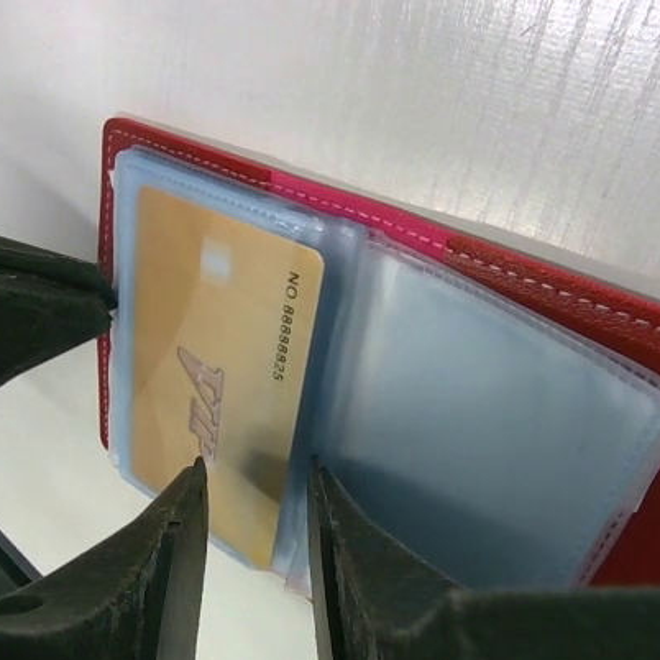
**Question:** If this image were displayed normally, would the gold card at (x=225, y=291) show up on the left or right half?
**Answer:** left

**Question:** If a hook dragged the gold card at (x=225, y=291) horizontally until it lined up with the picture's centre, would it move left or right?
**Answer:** right

